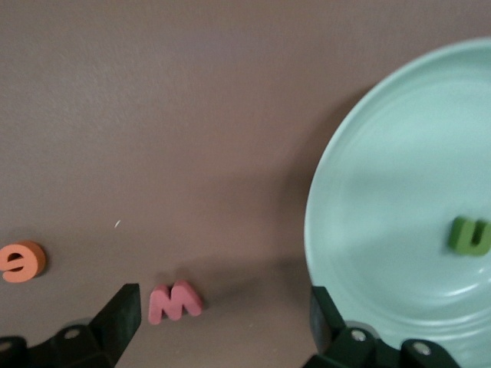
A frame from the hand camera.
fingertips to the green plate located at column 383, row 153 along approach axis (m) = 0.025
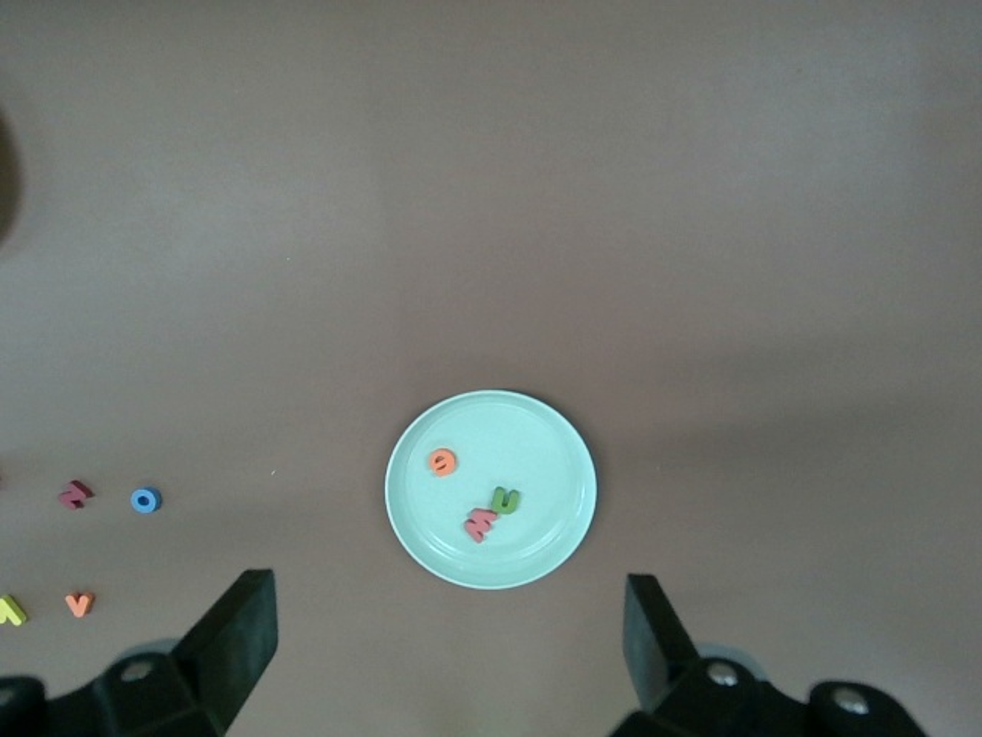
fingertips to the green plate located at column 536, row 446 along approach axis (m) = 0.397
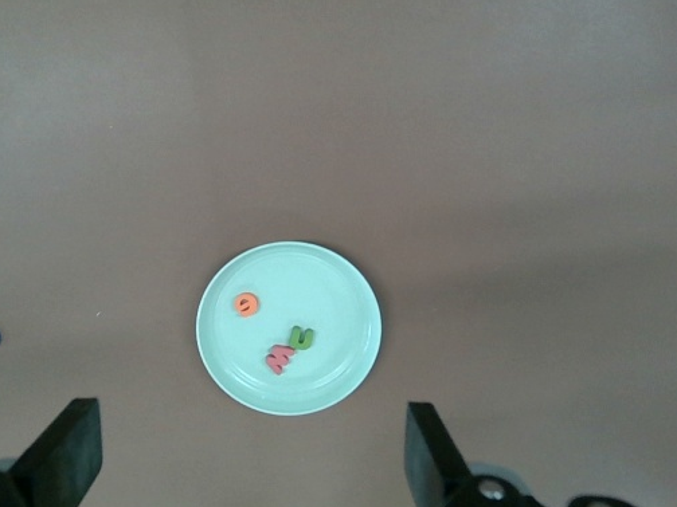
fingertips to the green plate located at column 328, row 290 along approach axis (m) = 0.398
